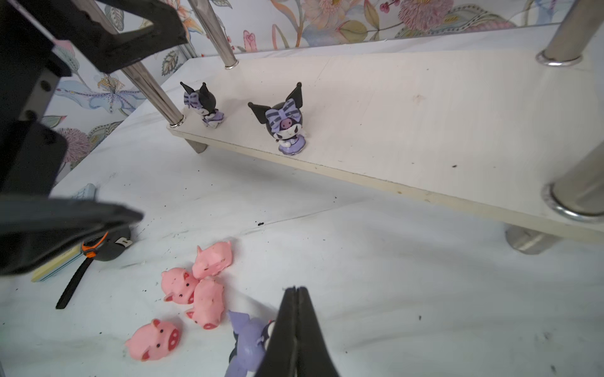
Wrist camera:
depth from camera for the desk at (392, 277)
20.3 cm.
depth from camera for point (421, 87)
24.0 cm.
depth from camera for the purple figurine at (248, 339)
18.2 cm.
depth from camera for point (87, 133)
58.5 cm.
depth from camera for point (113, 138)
55.4 cm.
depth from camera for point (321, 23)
51.4 cm.
